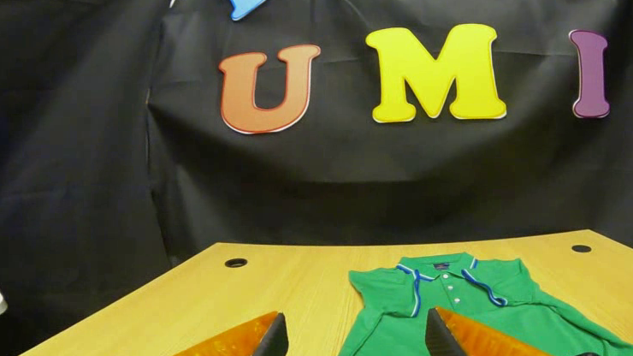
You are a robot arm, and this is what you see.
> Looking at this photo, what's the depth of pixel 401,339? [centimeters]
I'd say 26.4 centimeters.
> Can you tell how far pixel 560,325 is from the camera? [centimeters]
The camera is 18.5 centimeters from pixel 560,325.
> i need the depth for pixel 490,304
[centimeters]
Roughly 28.9 centimeters from the viewpoint.
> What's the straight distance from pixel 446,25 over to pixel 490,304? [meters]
0.697 meters
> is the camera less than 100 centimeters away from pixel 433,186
Yes.
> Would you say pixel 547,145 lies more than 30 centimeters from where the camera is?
Yes.
